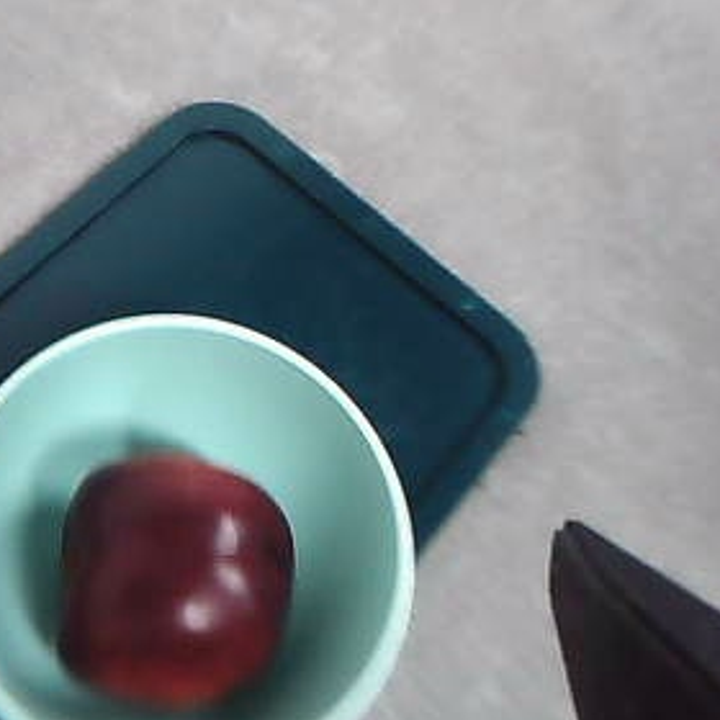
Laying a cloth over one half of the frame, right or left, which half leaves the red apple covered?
left

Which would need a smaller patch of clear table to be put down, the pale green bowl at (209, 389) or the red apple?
the red apple

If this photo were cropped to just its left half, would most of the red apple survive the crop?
yes

